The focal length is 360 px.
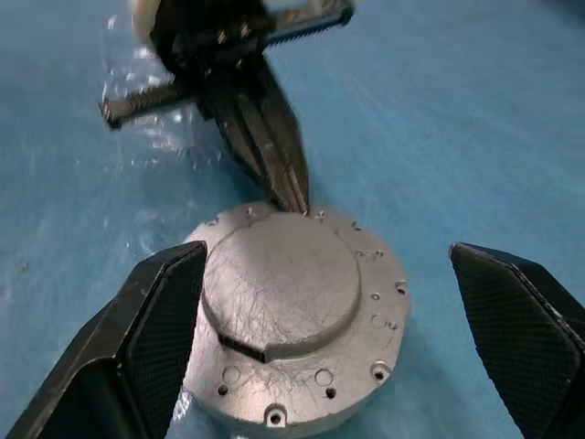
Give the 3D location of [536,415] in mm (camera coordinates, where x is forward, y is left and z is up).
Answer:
(67, -46, -37)

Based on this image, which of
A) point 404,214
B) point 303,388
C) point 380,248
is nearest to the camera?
point 303,388

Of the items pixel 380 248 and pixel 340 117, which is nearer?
pixel 380 248

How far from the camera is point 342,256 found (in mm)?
129

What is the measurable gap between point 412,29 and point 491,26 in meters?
0.076

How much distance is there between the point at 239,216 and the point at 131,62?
202 millimetres

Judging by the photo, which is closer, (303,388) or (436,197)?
(303,388)

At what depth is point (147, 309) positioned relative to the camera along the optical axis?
2.63 inches

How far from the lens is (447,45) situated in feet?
1.006

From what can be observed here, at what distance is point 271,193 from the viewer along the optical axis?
0.147 m

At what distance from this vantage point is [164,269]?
0.078 metres

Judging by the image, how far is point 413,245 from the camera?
0.610ft

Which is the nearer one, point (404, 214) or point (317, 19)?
point (317, 19)

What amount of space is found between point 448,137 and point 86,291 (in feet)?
0.746

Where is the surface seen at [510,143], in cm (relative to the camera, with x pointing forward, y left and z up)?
(23.4, -14.5, 5.1)

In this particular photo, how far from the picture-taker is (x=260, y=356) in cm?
10.8

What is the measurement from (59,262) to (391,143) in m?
0.198

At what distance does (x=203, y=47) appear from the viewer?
0.466 ft

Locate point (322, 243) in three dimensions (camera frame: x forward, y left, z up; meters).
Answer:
(0.134, -0.012, -0.009)

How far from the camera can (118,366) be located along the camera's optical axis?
57mm

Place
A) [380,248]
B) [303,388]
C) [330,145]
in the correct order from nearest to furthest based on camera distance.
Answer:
[303,388] < [380,248] < [330,145]

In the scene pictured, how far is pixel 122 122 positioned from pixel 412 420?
0.173m

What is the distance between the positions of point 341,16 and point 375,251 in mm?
103
